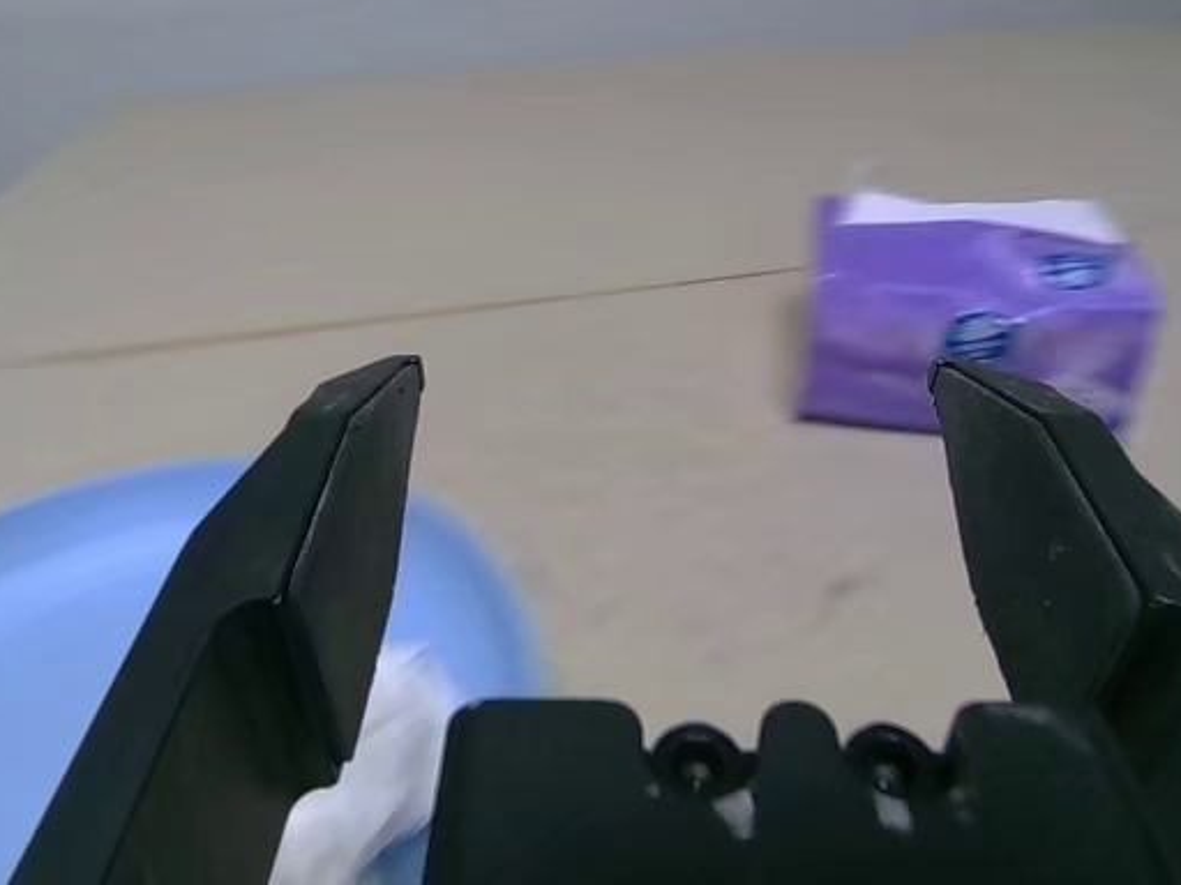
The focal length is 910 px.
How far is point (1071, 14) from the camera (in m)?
1.13
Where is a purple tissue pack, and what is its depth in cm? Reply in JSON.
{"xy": [1025, 286], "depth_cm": 31.2}
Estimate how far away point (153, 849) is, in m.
0.06
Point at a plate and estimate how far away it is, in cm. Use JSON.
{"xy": [5, 625], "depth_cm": 24.8}
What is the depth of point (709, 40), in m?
0.99
